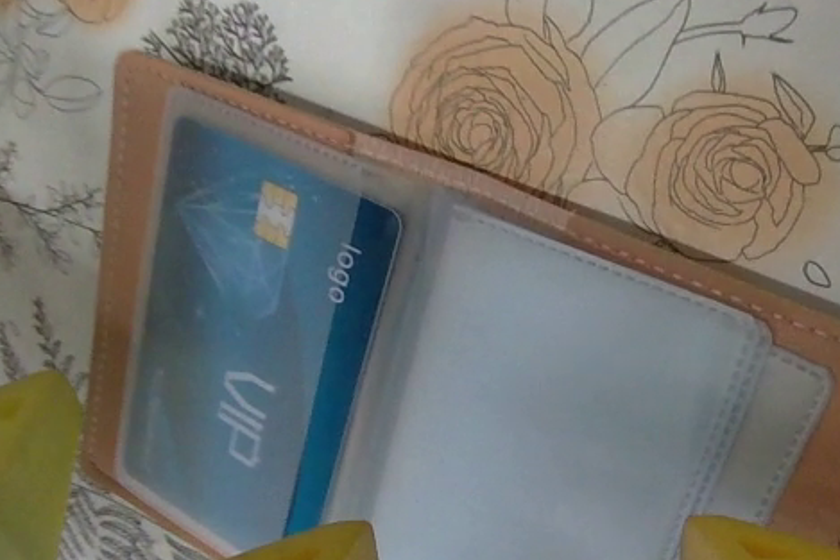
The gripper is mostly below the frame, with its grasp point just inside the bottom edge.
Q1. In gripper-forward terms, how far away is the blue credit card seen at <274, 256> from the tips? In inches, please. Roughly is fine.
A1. 2 in.

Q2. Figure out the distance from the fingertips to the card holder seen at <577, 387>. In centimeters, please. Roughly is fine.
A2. 4 cm.

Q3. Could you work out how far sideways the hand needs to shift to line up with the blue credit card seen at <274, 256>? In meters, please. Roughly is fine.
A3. 0.05 m left.

